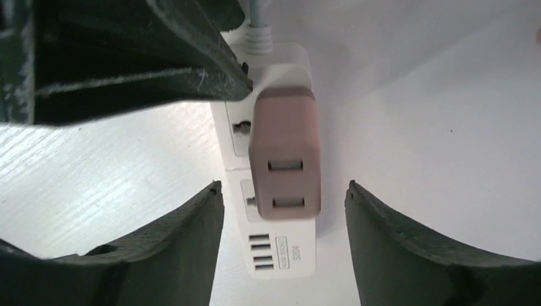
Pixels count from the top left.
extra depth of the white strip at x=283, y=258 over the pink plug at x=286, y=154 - 10.4cm
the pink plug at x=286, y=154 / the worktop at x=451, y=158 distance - 14.4cm
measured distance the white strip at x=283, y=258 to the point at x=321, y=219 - 4.3cm
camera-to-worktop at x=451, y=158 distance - 19.8cm
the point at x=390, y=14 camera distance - 15.0cm
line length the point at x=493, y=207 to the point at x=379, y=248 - 18.4cm
